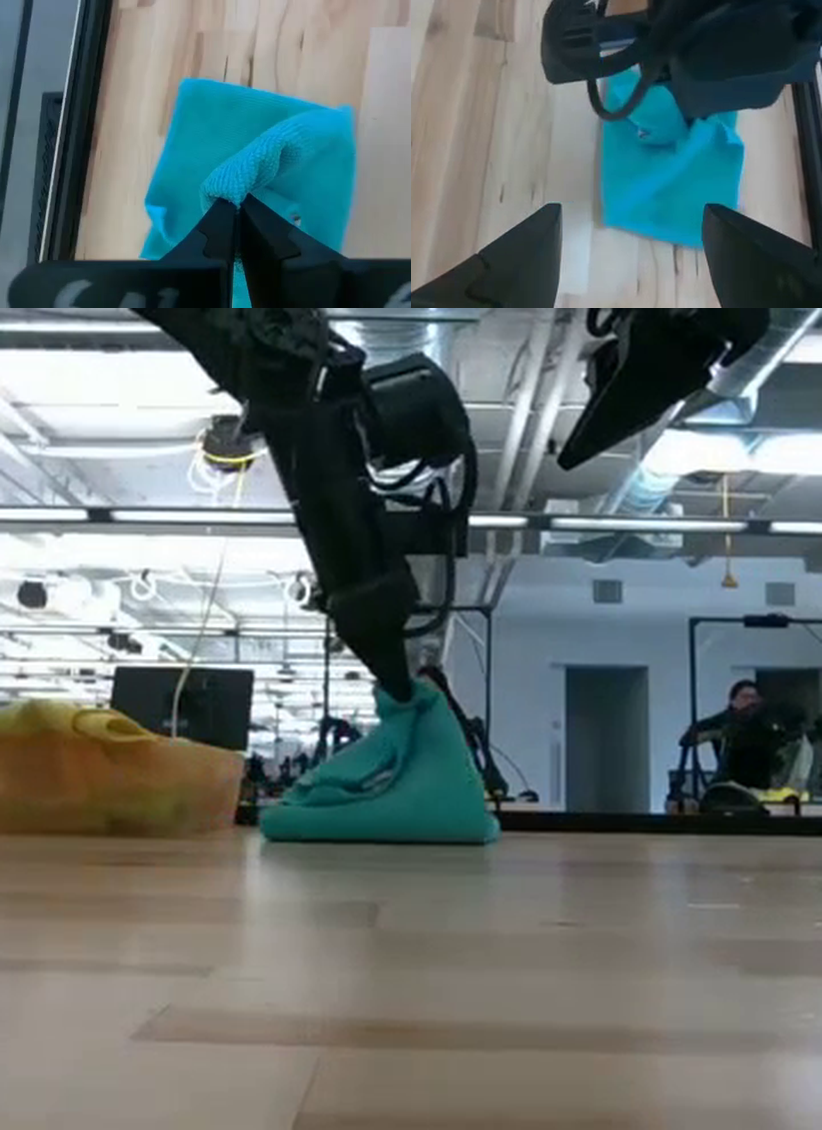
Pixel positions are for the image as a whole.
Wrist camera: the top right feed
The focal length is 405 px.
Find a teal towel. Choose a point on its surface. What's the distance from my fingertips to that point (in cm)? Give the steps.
Where the fingertips would meet: pixel (634, 218), depth ≈ 10.9 cm
Teal towel: pixel (674, 176), depth ≈ 38.8 cm
Forward = object depth - fingertip depth = 38.8 - 10.9 = 27.9 cm
Right of the fingertips ≈ 6.6 cm
Down from the fingertips ≈ 0.8 cm
Total distance = sqrt(forward^2 + right^2 + down^2) = sqrt(27.9^2 + 6.6^2 + 0.8^2) = 28.7 cm
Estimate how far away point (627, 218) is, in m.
0.366
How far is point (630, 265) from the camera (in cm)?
35.6
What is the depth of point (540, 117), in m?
0.384
